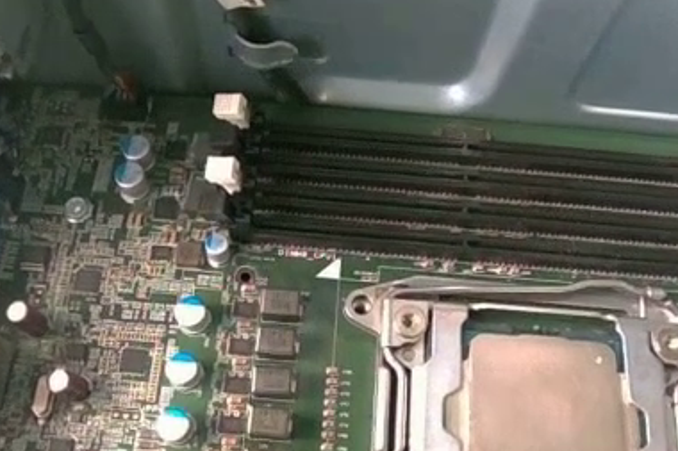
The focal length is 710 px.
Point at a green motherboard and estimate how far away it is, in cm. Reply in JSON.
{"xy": [293, 394], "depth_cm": 18.2}
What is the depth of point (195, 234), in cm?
19.9
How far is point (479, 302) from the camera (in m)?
0.190
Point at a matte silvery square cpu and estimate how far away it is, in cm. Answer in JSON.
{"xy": [545, 419], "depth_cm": 17.5}
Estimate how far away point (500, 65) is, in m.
0.197
